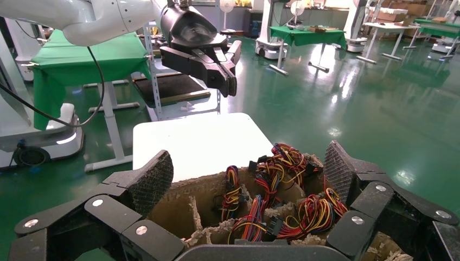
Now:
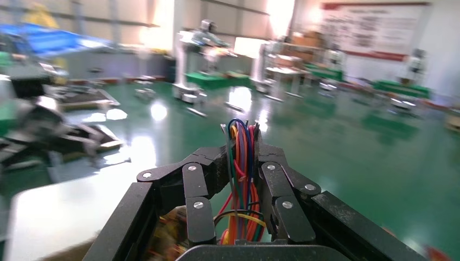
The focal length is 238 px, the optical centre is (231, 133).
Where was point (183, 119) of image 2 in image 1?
[261, 76]
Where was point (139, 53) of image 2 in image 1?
[220, 4]
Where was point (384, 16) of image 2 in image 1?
out of view
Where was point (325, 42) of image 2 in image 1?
out of view
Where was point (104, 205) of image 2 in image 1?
[207, 147]
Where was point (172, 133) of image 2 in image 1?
[252, 89]
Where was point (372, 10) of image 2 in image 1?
out of view
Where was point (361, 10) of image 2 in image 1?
out of view
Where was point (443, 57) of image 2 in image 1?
out of view
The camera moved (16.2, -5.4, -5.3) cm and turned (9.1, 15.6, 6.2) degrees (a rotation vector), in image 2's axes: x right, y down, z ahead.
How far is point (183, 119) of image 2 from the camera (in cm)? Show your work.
In image 1: (261, 76)
Lens distortion: small
With the camera's turn undone = (261, 76) rotated by (-9.1, -15.6, -6.2) degrees = (192, 115)
Parallax in x = 192 - 183 = 9 px, too small to triangulate
Depth ≈ 332.4 cm
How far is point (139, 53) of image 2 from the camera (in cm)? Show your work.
In image 1: (220, 4)
Lens distortion: small
With the camera's turn undone = (220, 4) rotated by (-9.1, -15.6, -6.2) degrees = (144, 49)
Parallax in x = 144 - 139 = 5 px, too small to triangulate
Depth ≈ 460.7 cm
